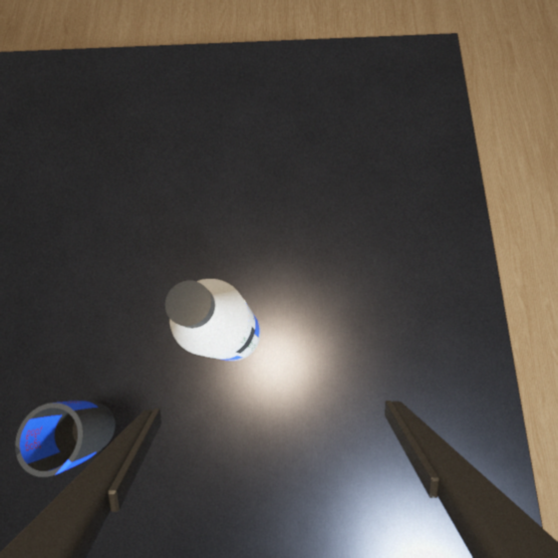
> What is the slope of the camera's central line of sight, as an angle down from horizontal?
75°
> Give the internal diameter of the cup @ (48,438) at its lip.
5.2 cm
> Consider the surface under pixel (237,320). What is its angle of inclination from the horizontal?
63°
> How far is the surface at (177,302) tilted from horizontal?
0°
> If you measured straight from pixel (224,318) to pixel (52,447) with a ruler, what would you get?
24.3 cm
